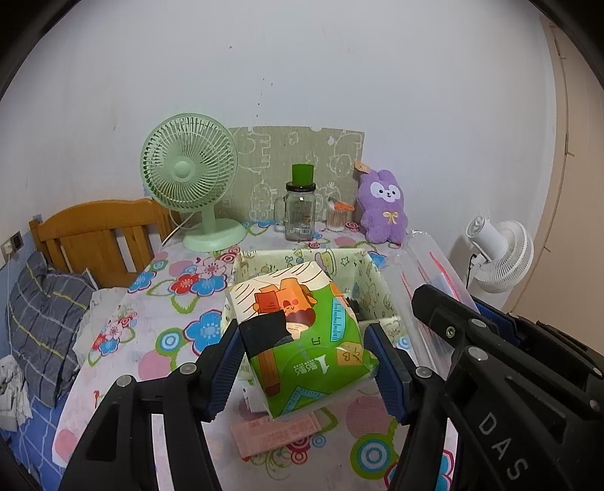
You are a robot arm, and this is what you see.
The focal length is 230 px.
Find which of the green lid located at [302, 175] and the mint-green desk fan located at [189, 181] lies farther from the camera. The green lid, by depth.
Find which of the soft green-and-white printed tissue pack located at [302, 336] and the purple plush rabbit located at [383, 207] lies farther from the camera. The purple plush rabbit, by depth.
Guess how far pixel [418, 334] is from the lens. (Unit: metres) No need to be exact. Roughly 0.11 metres.
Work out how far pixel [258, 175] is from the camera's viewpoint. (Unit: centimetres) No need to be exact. I'd estimate 62 centimetres.
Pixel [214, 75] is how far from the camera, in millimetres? Depth: 442 millimetres.
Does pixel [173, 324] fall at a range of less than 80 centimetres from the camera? yes
